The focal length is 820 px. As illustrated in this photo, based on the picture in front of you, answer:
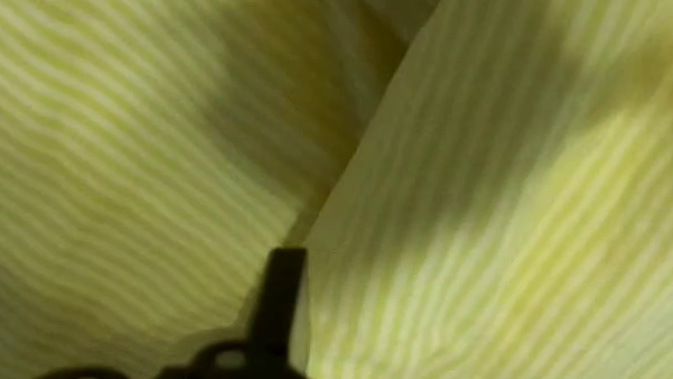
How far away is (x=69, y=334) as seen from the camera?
380 millimetres

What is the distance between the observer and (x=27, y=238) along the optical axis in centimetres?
34.8

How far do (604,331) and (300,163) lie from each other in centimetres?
13.7

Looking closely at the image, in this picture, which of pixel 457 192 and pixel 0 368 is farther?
pixel 0 368

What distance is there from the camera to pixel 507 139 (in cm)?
25.9

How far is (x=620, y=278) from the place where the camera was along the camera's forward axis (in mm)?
297

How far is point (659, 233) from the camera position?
0.928 ft

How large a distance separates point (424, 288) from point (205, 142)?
10.9 centimetres

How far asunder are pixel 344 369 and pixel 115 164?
0.123 metres

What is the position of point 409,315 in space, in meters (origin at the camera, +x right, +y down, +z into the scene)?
(0.026, 0.044, 0.285)

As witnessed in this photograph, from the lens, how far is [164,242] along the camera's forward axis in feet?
1.181

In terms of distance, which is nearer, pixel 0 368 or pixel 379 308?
pixel 379 308

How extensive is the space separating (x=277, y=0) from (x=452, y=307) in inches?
4.92

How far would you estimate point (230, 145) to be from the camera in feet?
1.085

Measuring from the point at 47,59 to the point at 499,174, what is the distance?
0.167 metres

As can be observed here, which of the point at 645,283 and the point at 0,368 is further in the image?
the point at 0,368

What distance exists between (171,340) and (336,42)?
17.1 centimetres

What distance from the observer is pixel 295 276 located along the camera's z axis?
142 millimetres

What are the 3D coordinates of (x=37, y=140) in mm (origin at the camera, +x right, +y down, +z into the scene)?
(-114, -19, 321)

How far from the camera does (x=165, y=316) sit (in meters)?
0.382

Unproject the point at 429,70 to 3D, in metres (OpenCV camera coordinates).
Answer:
(0.030, -0.038, 0.258)
